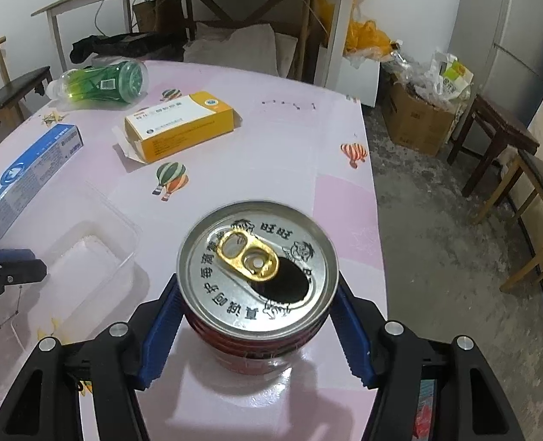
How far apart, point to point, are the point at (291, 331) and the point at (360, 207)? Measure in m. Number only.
0.189
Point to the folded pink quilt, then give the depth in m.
not visible
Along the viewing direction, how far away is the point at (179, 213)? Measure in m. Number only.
0.217
